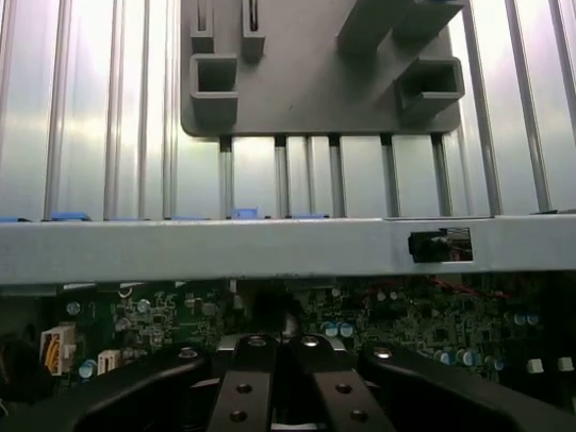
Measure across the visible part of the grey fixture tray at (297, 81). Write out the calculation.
Real span ≈ 19.6 cm
Edges: (182, 29), (441, 29)
Apparent span = 441 − 182 = 259 px
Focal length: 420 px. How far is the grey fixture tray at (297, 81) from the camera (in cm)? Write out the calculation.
Depth = focal length × real span ÷ apparent span = 420 × 19.6 ÷ 259 = 31.8 cm
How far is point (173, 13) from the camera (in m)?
0.32
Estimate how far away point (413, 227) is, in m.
0.12
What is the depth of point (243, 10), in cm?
31.5
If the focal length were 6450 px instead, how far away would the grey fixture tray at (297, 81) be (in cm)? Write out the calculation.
Depth = focal length × real span ÷ apparent span = 6450 × 19.6 ÷ 259 = 488.1 cm
